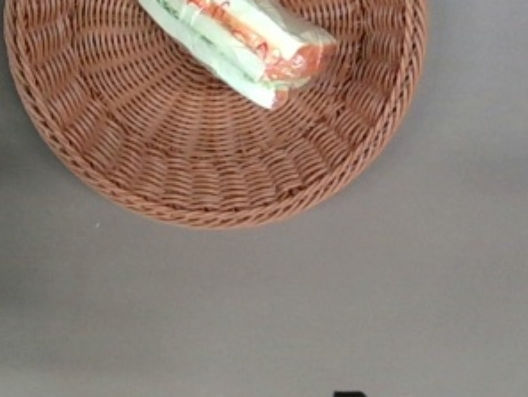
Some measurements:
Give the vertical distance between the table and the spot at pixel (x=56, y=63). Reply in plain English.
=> Relative to the table, the height of the spot at pixel (x=56, y=63) is 32 mm.
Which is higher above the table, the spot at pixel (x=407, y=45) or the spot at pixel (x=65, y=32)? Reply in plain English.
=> The one that's higher is the spot at pixel (x=407, y=45).
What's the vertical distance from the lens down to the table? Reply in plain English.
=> The camera is 533 mm above the table.
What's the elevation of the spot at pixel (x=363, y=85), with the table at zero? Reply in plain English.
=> Relative to the table, the height of the spot at pixel (x=363, y=85) is 25 mm.
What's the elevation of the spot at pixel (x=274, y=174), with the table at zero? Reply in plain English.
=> The spot at pixel (x=274, y=174) is 28 mm above the table.
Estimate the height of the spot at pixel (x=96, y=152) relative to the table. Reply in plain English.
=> The spot at pixel (x=96, y=152) is 44 mm above the table.
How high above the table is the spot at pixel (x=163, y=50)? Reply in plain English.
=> The spot at pixel (x=163, y=50) is 20 mm above the table.
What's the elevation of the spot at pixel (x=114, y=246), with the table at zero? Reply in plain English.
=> Relative to the table, the height of the spot at pixel (x=114, y=246) is 0 mm.
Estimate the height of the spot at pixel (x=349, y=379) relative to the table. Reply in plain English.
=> The spot at pixel (x=349, y=379) is 0 mm above the table.
